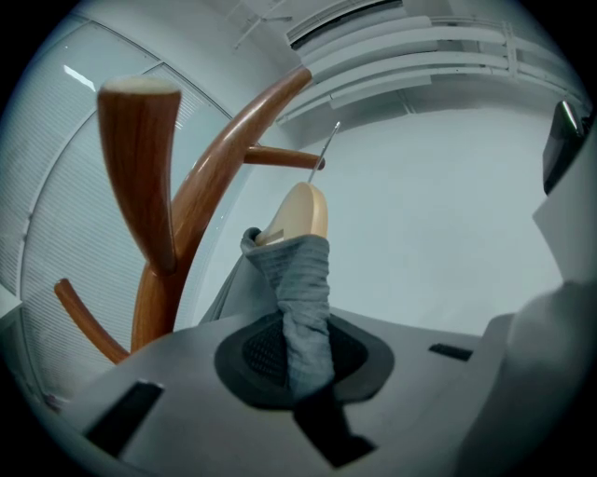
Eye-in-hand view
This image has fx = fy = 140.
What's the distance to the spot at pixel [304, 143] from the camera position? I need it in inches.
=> 51.7 in.
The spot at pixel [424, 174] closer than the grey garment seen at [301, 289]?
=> No.
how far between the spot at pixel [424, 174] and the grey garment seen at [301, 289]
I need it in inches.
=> 30.8 in.
